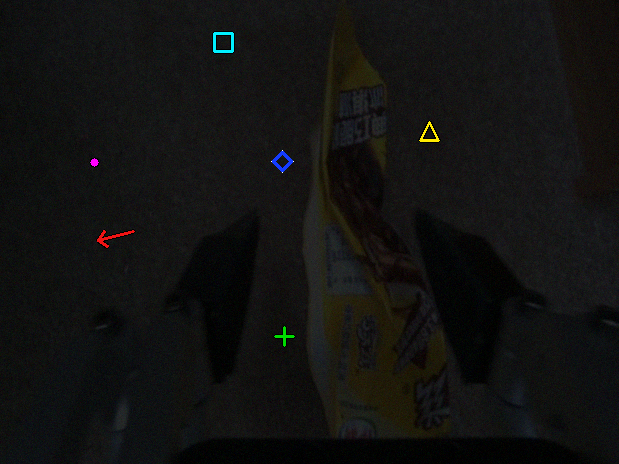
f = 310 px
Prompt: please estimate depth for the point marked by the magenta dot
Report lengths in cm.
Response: 17.9

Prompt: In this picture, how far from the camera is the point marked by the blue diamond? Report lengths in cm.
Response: 20.2

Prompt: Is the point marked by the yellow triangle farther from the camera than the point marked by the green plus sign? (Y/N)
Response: Y

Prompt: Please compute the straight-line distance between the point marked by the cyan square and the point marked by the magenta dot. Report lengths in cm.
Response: 9.5

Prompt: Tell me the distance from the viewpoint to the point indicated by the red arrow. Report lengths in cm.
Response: 17.5

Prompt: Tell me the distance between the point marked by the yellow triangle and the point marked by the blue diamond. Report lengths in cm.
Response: 10.9

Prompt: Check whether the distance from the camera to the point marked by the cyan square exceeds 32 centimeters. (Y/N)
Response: N

